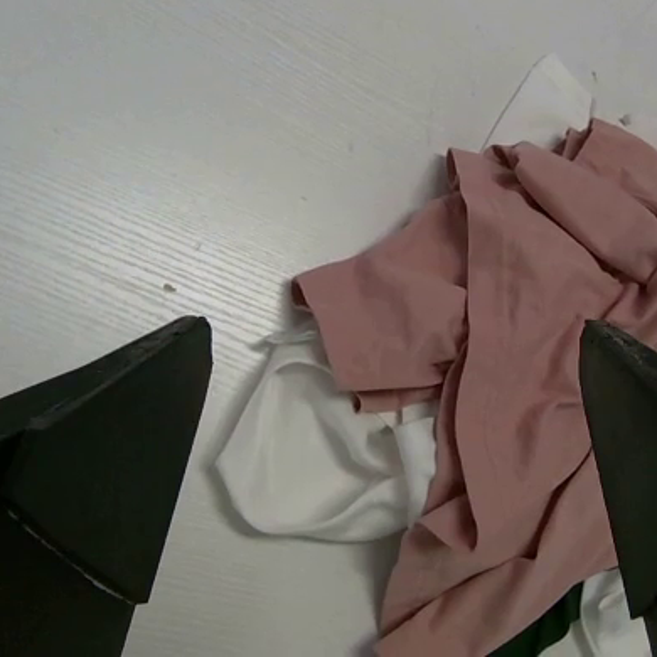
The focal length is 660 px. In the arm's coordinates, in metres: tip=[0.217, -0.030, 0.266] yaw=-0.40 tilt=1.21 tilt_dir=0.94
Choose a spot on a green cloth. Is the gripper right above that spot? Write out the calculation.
Green cloth: at (560, 622)
Going straight down, the gripper lands at: (164, 392)
Gap right in the picture: about 0.271 m
Gap up in the picture: about -0.146 m
Picture right, in the arm's axes = (cos(yaw), sin(yaw)) = (cos(-0.40), sin(-0.40)) = (0.921, -0.389)
Picture up, in the arm's axes = (-sin(yaw), cos(yaw)) = (0.389, 0.921)
Move = gap right * picture right + gap up * picture up = 0.271 * (0.921, -0.389) + (-0.146) * (0.389, 0.921) = (0.193, -0.240) m
Target = tip + move = (0.217, -0.030) + (0.193, -0.240) = (0.410, -0.270) m
Distance to move = sqrt(0.193^2 + (-0.240)^2) = 0.308 m
Lined up (within 0.02 m)? 0.308 >= 0.02, so no
